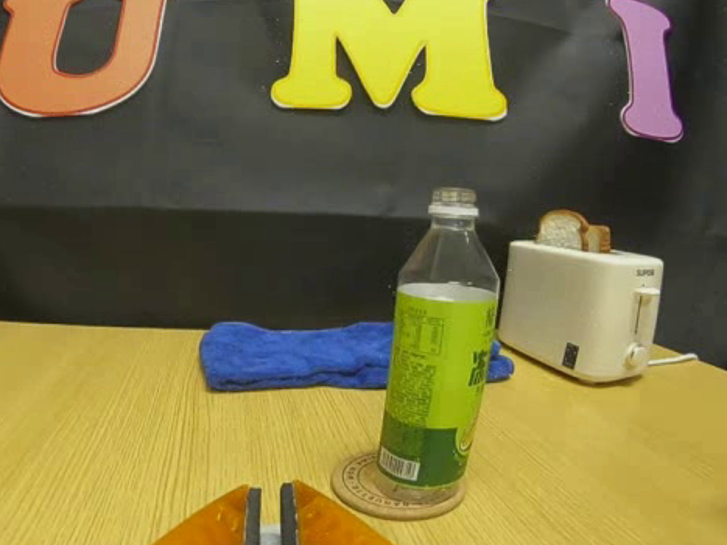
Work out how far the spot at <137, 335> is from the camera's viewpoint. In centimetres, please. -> Maybe 61.3 centimetres.
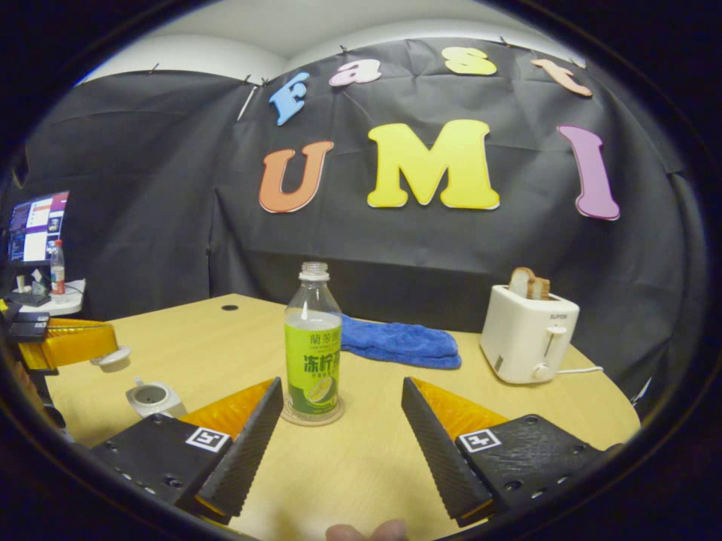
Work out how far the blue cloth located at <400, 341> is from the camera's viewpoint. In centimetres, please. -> Maybe 49.1 centimetres.
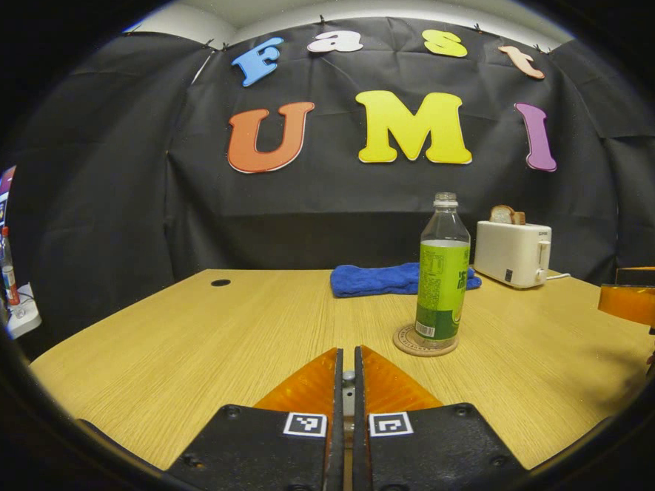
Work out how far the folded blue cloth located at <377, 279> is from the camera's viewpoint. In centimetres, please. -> Maybe 50.1 centimetres.
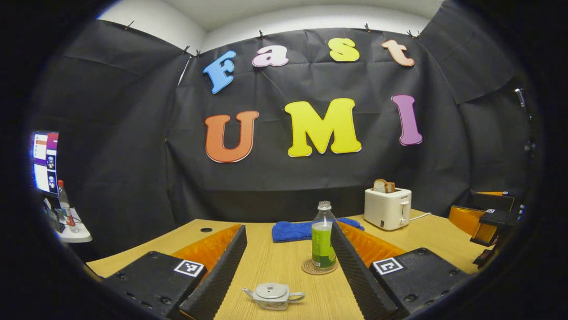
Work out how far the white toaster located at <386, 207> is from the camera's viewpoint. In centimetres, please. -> Maybe 48.8 centimetres.
